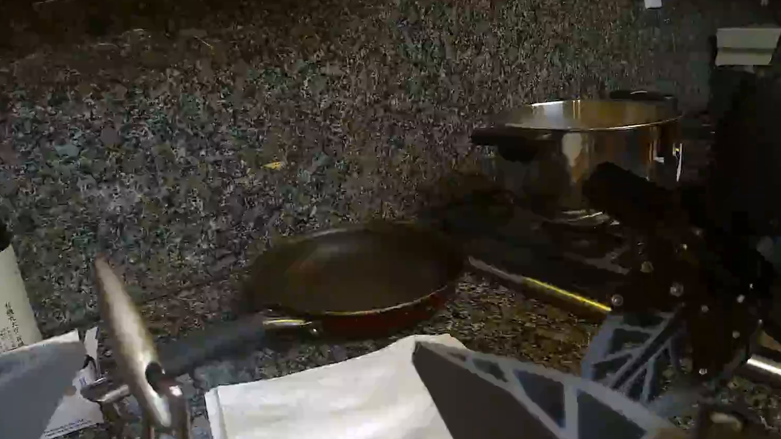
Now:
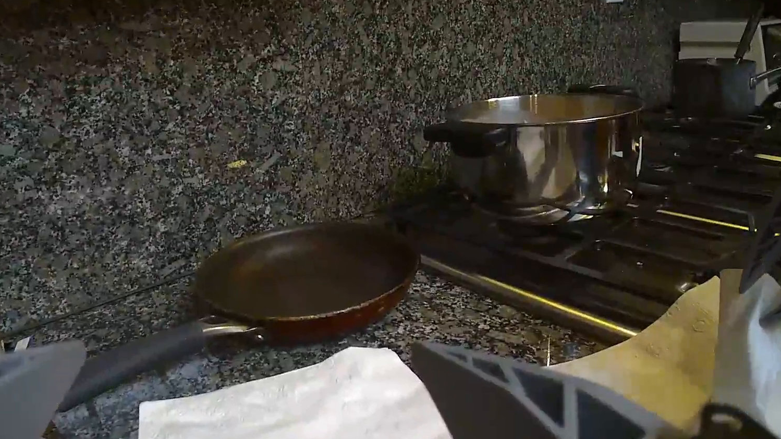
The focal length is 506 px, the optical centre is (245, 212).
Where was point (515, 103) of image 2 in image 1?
[559, 108]
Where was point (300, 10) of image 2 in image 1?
[348, 16]
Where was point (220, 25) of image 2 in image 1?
[272, 32]
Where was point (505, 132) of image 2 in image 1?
[552, 137]
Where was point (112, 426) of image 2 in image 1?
[177, 411]
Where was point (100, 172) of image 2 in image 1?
[157, 172]
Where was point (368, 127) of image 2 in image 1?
[412, 131]
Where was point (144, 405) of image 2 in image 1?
[215, 391]
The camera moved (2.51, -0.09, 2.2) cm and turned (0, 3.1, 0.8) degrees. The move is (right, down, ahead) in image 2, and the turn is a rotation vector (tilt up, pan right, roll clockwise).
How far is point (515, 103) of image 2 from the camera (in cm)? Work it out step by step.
Match in image 1: (559, 108)
Lens distortion: too large to triangulate
Depth by eye: about 58.0 cm
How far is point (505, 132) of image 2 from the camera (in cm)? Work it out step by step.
Match in image 1: (552, 137)
Lens distortion: too large to triangulate
Depth by eye: about 45.9 cm
